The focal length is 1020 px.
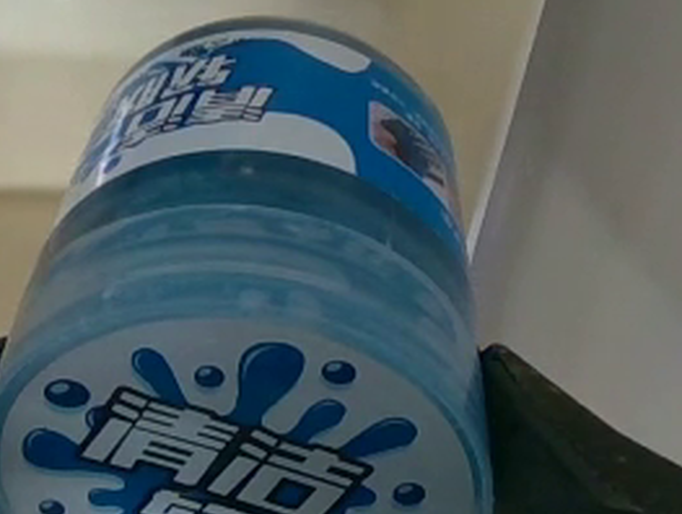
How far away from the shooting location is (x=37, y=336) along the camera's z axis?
0.108m

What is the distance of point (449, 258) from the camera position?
0.433ft

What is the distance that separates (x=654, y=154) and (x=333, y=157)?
0.473ft

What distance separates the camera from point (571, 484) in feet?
0.311

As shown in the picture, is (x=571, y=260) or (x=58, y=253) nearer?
(x=58, y=253)

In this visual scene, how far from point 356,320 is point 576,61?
0.186m

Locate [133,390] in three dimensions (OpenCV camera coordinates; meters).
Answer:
(-0.022, 0.014, 0.109)

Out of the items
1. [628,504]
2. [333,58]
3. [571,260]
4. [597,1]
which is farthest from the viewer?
[571,260]

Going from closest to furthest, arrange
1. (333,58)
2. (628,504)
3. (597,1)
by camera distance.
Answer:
(628,504) < (333,58) < (597,1)

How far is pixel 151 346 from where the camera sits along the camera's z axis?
10.5 cm

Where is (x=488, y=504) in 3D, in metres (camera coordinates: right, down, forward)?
(0.017, 0.029, 0.121)

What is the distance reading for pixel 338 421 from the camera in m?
0.112

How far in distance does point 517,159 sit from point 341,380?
201 millimetres

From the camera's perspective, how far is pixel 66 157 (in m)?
0.248

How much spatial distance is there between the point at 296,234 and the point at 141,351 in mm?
21

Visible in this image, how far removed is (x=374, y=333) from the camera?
0.355 ft

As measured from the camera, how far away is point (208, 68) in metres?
0.141

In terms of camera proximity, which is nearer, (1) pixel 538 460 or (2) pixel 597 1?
(1) pixel 538 460

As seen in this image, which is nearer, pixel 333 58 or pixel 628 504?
pixel 628 504

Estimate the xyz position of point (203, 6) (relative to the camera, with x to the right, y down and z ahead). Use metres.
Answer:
(-0.033, -0.059, 0.238)

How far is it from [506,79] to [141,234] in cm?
9.9

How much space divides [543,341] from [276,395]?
20.2cm

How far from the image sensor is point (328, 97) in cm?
13.7
